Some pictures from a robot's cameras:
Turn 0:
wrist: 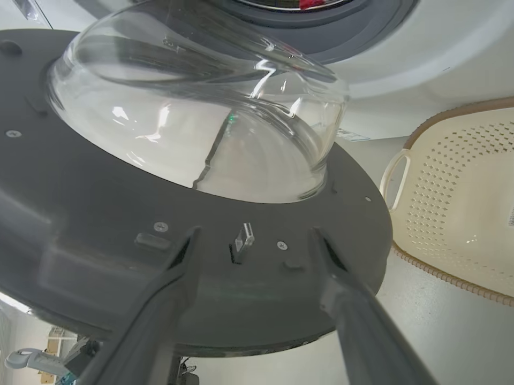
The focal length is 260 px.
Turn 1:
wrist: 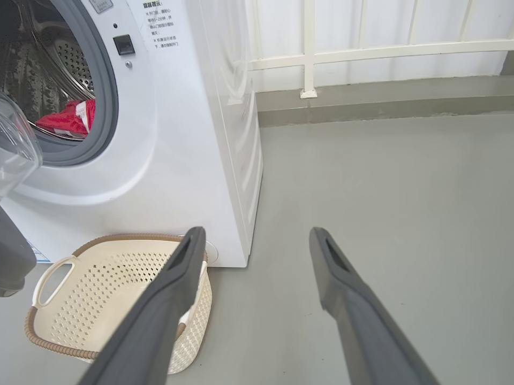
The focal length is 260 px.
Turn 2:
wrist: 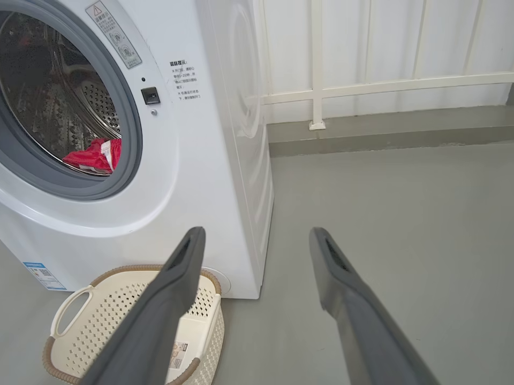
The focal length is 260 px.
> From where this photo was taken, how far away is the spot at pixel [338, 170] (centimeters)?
The depth is 111.9cm.
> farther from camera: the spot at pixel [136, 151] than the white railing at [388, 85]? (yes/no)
no
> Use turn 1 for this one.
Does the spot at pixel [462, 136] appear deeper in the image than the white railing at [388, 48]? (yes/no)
no
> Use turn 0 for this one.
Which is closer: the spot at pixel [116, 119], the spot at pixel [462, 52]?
The spot at pixel [116, 119] is nearer the lens.
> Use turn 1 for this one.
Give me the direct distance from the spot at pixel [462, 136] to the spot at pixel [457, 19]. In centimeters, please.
About 51.8cm, straight-line.
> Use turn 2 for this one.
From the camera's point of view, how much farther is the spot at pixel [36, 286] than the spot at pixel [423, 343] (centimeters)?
27.0cm.
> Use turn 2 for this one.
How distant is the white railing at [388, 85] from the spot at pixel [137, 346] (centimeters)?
Estimated: 144.8cm.
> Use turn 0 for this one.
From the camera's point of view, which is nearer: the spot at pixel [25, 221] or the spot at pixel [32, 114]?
That would be the spot at pixel [25, 221].
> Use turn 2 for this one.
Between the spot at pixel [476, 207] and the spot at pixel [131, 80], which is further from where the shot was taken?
The spot at pixel [476, 207], I'd say.
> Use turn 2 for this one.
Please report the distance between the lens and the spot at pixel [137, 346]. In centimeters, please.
Looks like 5.7cm.
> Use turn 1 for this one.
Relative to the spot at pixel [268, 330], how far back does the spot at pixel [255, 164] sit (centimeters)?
That's about 28.1cm.
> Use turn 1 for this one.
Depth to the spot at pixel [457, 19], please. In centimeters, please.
Close to 112.0cm.
